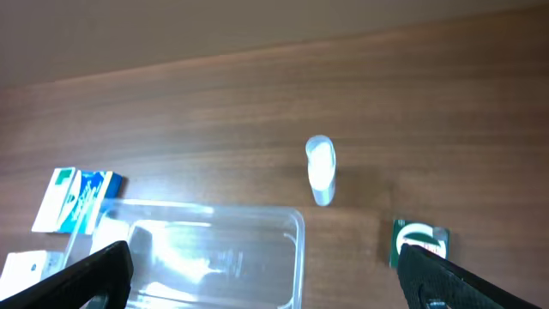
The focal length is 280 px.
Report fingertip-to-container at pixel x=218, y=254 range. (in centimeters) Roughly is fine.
36

